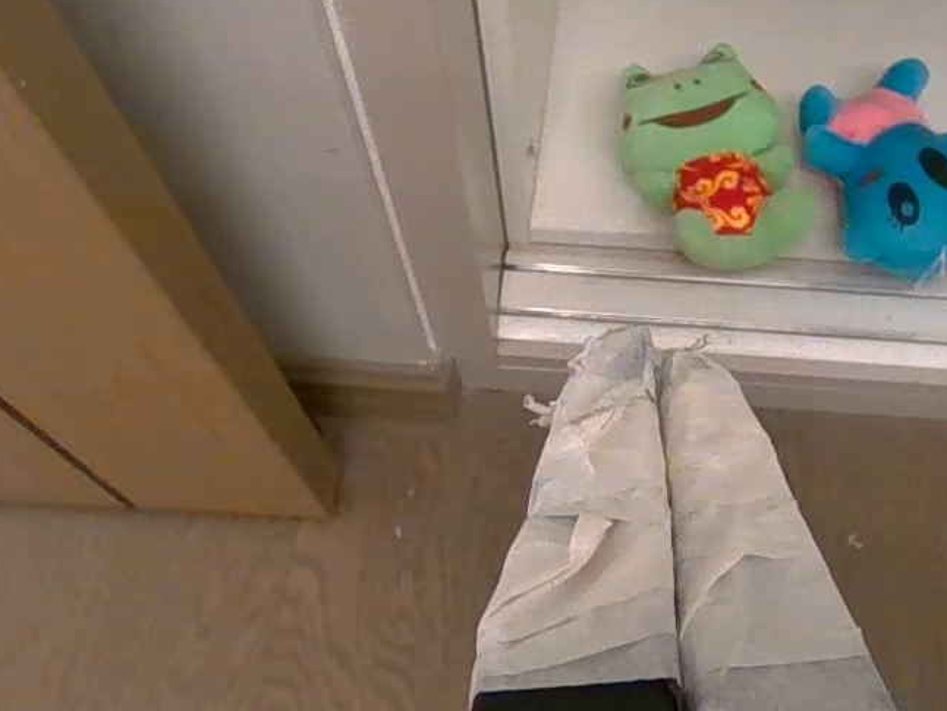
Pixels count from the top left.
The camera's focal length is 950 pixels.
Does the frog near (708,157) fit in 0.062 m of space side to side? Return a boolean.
False
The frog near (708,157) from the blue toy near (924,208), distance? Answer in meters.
0.161 m.
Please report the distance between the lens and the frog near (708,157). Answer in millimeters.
720 mm.
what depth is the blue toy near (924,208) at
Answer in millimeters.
679 mm.
